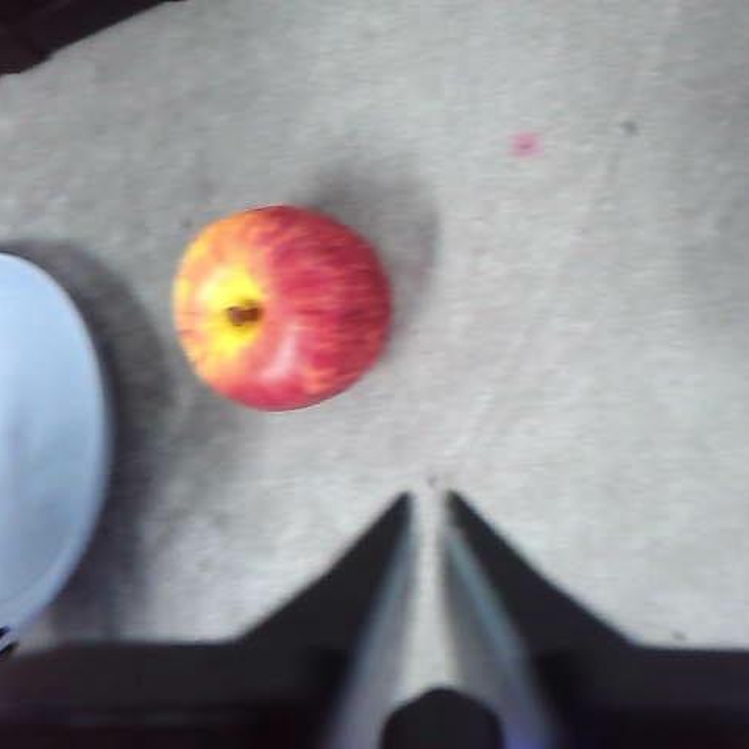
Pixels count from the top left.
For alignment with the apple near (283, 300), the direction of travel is left.
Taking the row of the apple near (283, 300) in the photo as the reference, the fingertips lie below it.
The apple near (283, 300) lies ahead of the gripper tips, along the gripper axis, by 10.8 cm.
